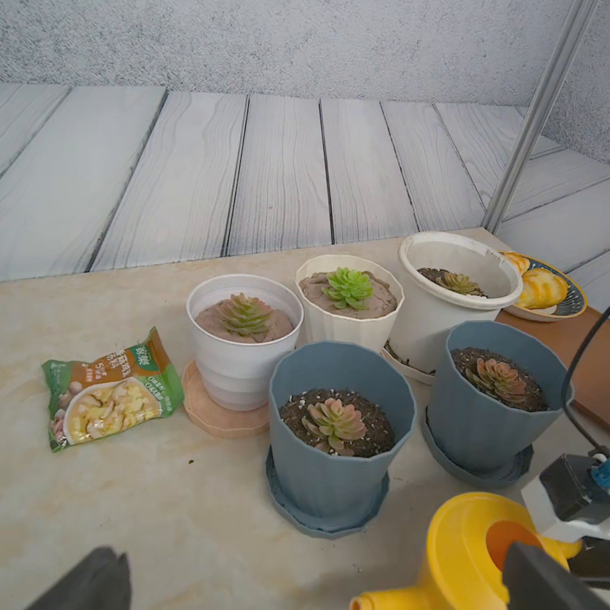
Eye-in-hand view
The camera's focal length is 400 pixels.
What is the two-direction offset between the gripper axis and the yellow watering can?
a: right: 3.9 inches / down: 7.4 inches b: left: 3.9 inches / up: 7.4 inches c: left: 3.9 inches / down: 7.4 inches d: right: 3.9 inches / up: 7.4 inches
a
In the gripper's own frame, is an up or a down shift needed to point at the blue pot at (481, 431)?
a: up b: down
b
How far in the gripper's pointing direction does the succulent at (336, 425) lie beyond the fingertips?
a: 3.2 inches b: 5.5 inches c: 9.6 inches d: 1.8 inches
c
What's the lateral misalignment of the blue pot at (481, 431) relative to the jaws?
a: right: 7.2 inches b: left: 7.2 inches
a
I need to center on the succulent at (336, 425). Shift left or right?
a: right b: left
a
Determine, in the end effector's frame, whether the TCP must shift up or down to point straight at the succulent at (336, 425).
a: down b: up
a
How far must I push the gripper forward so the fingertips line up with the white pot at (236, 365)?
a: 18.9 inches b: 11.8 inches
b
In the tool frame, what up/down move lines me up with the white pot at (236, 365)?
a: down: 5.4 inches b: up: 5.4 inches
a
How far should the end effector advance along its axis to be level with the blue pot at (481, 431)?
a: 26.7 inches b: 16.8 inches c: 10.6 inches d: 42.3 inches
c
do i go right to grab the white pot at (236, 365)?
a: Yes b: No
b
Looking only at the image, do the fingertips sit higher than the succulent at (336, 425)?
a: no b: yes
a
